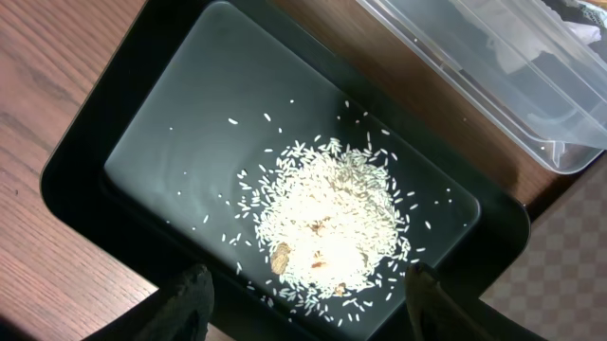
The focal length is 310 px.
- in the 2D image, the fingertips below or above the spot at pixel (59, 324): above
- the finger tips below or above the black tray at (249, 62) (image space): below
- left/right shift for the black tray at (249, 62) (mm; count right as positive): -38
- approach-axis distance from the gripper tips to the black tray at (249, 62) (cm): 15
